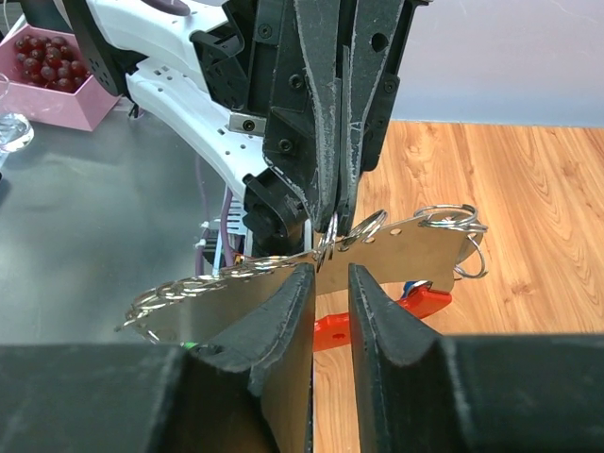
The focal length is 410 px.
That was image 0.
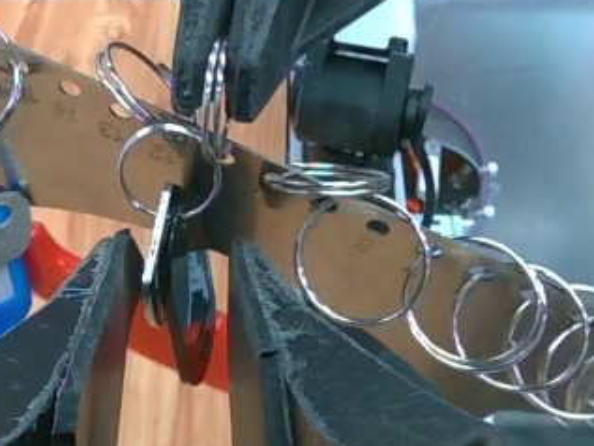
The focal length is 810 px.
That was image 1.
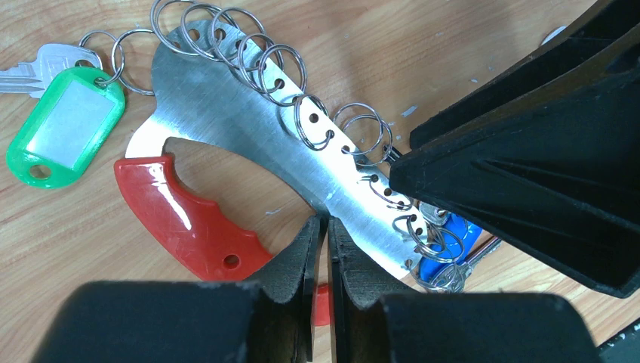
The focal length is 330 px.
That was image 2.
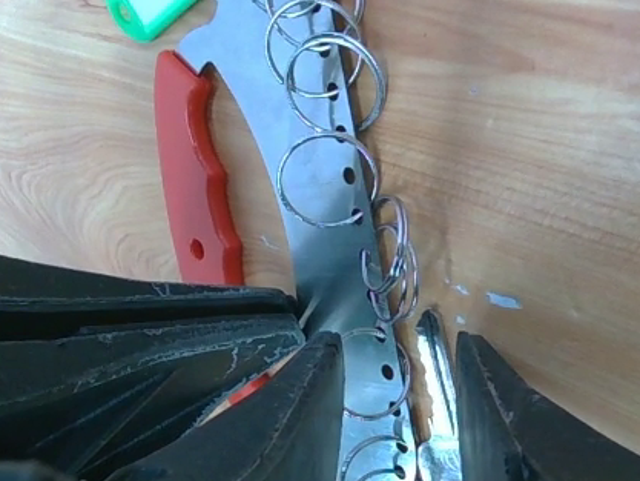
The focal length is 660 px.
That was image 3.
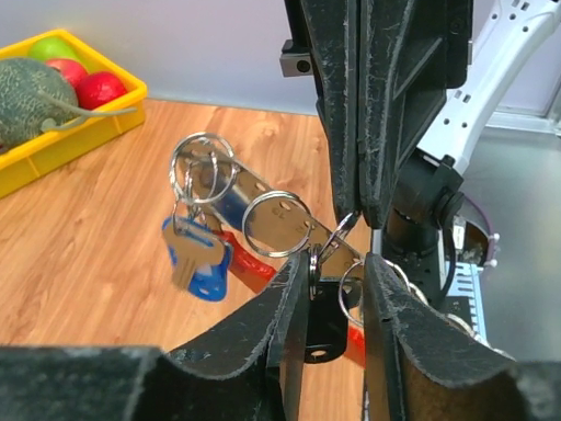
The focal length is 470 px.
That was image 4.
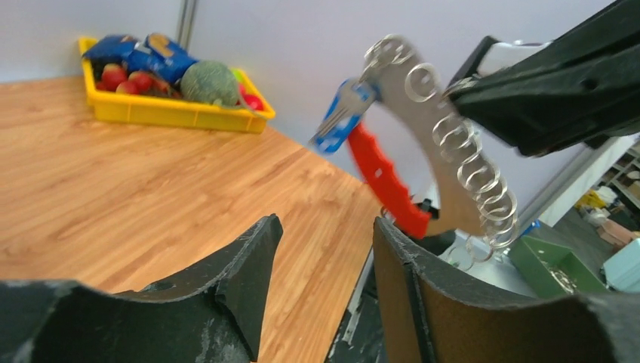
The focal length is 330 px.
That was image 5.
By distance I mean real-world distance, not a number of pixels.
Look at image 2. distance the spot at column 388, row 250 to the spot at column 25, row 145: 0.152m
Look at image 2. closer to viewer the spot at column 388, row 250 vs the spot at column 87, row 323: The spot at column 87, row 323
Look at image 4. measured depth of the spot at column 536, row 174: 0.661m
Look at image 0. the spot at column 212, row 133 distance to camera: 0.456m
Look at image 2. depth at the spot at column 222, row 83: 0.127m
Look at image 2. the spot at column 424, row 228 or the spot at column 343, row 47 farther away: The spot at column 424, row 228
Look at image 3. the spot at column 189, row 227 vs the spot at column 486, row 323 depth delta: 0.070m
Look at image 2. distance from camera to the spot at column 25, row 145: 0.112m
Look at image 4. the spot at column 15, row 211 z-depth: 0.644m
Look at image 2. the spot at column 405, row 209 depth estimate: 0.161m
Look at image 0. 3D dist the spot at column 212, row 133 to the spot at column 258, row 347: 0.411m
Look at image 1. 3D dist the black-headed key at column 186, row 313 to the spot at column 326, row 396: 0.065m
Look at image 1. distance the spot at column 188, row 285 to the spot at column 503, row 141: 0.576m
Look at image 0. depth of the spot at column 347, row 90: 0.153m
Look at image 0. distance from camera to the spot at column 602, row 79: 0.665m
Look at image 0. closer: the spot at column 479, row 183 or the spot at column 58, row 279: The spot at column 58, row 279
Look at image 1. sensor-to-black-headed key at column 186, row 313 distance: 0.144m
